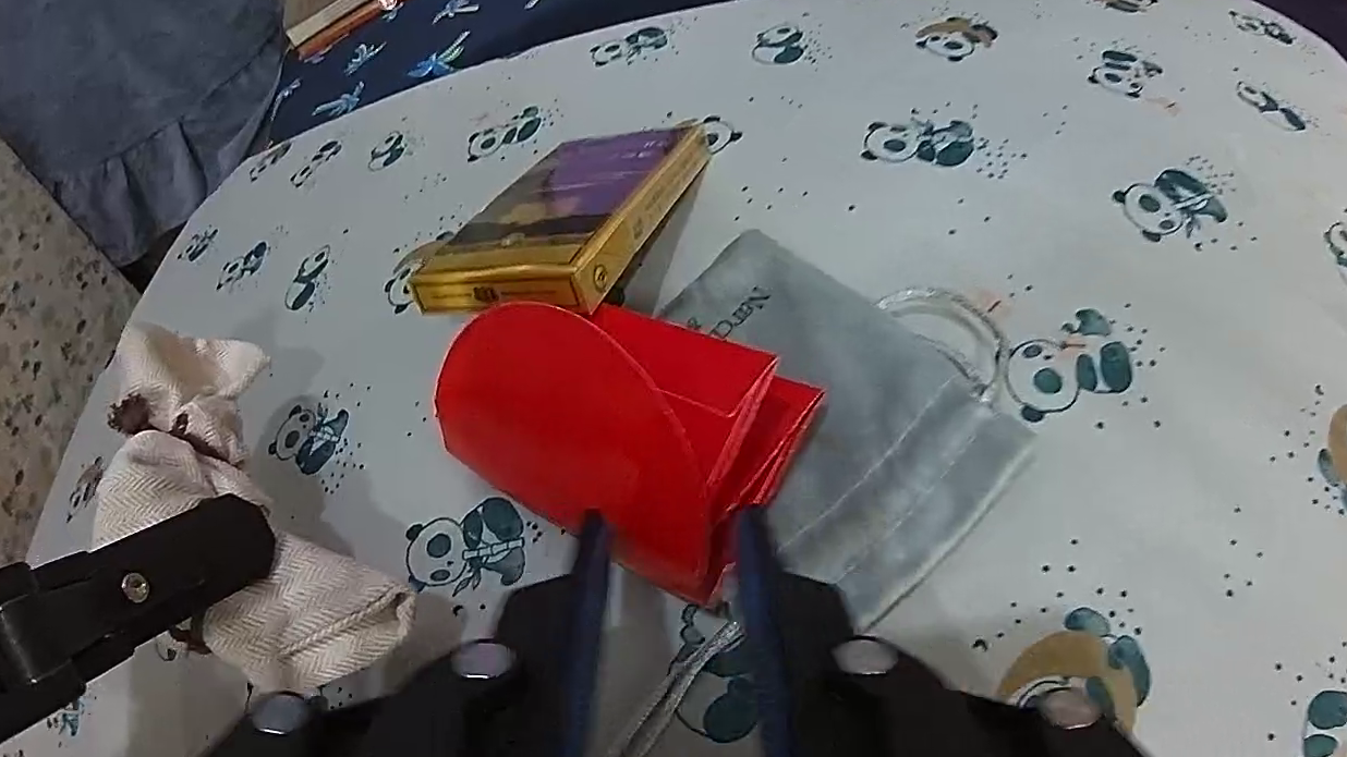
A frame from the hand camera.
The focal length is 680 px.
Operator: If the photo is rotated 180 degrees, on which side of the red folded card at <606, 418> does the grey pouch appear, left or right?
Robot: left
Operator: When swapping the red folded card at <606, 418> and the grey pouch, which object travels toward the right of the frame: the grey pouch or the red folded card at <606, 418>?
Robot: the red folded card
